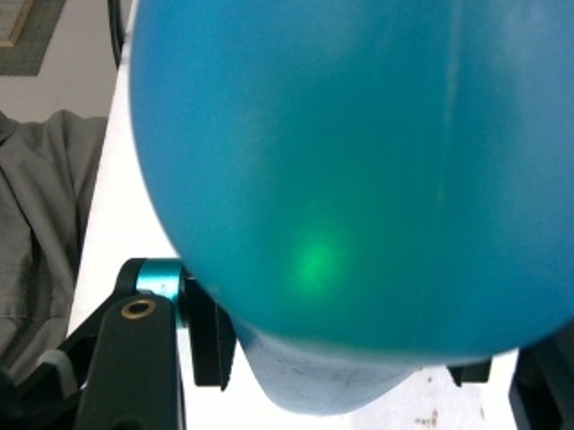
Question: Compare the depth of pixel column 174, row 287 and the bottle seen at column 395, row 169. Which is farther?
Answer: Pixel column 174, row 287.

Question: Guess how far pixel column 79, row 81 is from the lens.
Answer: 48.7 inches.

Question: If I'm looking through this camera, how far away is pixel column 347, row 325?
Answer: 1.9 inches.

